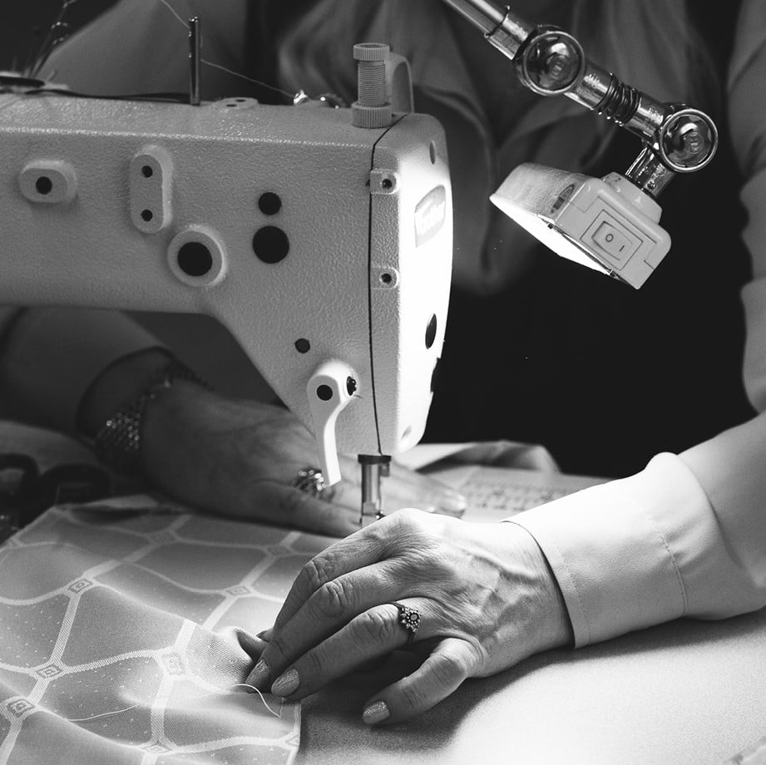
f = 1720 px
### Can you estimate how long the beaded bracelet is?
2.6 inches

